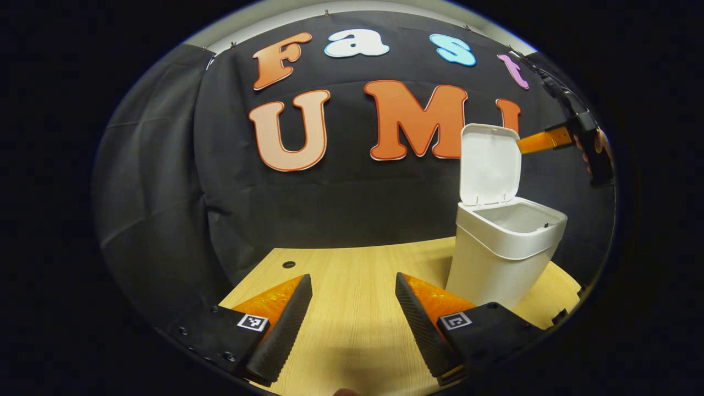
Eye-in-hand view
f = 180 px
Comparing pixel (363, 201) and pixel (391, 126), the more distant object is pixel (363, 201).
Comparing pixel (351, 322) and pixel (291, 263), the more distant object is pixel (291, 263).
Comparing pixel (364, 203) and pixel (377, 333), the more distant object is pixel (364, 203).
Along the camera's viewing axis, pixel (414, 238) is 68.6 centimetres out.
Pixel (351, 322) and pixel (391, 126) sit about 64.7 centimetres from each other.
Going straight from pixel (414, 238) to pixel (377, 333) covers 47.1 centimetres.
